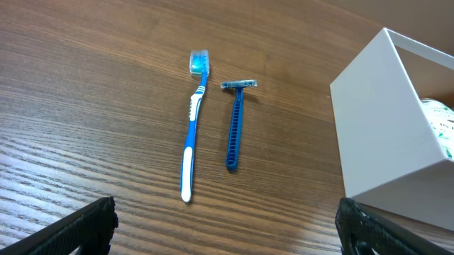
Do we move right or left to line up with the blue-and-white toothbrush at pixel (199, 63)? Left, I think.
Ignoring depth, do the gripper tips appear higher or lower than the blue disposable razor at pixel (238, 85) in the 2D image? In the 2D image, the gripper tips appear lower than the blue disposable razor at pixel (238, 85).
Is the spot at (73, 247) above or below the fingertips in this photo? The spot at (73, 247) appears below the fingertips in the photo.
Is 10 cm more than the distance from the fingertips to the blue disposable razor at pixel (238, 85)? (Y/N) N.
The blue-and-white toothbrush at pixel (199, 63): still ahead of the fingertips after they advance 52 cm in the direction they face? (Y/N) N.
